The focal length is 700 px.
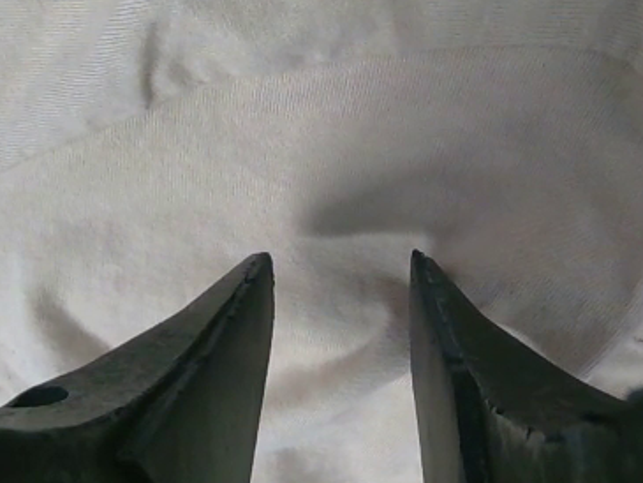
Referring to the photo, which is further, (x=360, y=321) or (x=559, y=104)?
(x=360, y=321)

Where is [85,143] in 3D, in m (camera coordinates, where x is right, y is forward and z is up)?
(-0.057, 0.171, 0.024)

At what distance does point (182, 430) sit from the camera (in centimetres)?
8.3

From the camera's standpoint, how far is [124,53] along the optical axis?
151 millimetres

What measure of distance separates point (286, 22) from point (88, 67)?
49mm

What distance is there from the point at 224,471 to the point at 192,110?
81 mm

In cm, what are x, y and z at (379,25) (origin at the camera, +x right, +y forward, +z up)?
(1.1, 12.9, 4.1)

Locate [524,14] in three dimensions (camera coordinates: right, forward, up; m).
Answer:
(0.037, 0.123, 0.042)

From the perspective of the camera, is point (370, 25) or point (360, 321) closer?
point (370, 25)

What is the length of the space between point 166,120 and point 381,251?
0.06 m

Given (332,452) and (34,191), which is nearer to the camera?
(34,191)

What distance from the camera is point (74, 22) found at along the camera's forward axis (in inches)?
5.86

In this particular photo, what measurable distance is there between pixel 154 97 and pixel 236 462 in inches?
3.25

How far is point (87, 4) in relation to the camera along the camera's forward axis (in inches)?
5.73

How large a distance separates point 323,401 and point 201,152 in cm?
6.9

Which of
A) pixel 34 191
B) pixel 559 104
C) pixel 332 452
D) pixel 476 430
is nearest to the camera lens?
pixel 476 430

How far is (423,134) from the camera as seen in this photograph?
0.440ft

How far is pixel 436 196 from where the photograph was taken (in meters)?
0.14

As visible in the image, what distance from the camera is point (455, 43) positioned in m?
0.12

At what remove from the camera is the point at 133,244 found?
0.18 m

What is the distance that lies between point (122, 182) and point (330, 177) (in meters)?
0.06

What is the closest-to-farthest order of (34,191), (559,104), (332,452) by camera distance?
(559,104) → (34,191) → (332,452)

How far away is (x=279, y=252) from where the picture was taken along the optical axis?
16.5cm
